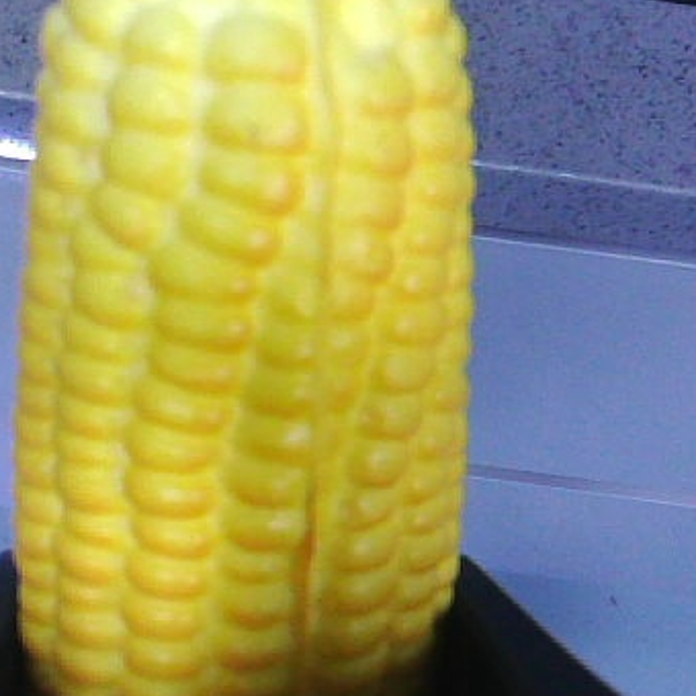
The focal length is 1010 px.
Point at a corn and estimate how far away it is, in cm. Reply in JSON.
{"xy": [246, 306], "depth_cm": 8.3}
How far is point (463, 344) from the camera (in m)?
0.095
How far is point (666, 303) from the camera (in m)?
0.461
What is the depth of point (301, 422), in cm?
8.6
